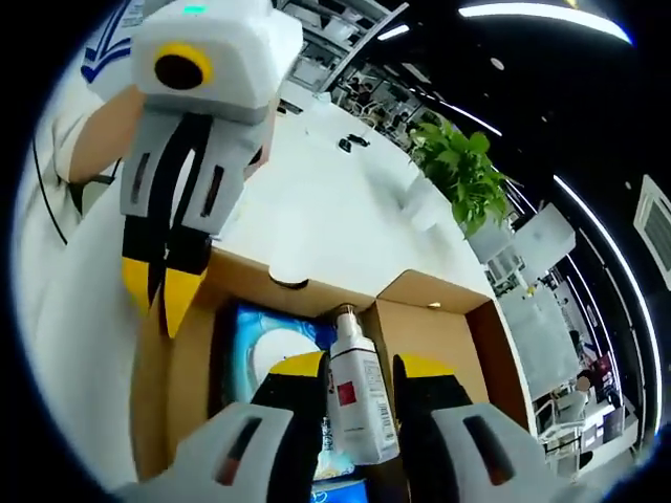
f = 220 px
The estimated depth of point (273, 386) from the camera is 0.07 m.
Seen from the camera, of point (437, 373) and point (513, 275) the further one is point (513, 275).
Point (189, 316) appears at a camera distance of 0.15 m.
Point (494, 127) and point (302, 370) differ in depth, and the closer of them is point (302, 370).
